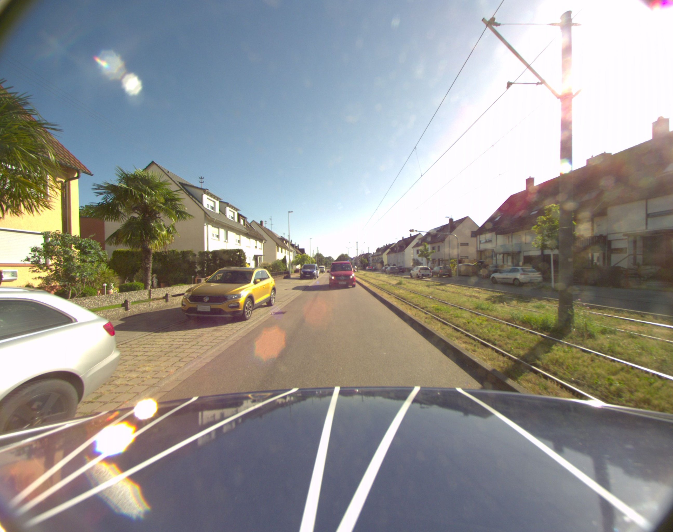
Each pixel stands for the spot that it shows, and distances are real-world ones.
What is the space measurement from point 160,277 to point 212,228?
8.86 metres

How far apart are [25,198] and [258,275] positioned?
5.47 metres

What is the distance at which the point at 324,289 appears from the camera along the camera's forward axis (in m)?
17.3

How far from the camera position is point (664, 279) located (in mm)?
16499

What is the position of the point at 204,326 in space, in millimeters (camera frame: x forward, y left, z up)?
(6701, 3791, -1650)

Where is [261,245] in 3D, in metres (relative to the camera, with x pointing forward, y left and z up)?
(38.60, 12.56, 3.85)

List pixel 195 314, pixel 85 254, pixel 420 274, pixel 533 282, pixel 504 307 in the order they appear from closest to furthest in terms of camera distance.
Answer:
1. pixel 195 314
2. pixel 85 254
3. pixel 504 307
4. pixel 533 282
5. pixel 420 274

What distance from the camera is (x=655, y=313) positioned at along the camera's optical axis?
758 centimetres

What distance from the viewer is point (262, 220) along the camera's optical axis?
53.1 meters

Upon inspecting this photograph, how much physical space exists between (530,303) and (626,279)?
14563 millimetres

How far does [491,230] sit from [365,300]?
32.0 meters

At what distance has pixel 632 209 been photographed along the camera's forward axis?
716 inches

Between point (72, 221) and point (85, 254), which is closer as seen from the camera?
point (85, 254)

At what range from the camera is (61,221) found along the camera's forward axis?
10361 mm

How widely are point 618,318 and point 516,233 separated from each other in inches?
1103

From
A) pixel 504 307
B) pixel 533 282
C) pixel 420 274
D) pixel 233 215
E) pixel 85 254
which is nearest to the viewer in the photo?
pixel 85 254

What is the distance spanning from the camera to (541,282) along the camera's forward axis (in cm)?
1671

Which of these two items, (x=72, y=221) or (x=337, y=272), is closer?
(x=72, y=221)

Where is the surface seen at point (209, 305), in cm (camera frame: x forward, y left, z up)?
(620, 336, -96)

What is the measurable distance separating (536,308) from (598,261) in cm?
2031

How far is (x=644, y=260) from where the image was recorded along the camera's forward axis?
1742 cm

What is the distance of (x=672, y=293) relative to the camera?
11.6m

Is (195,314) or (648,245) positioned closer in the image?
(195,314)
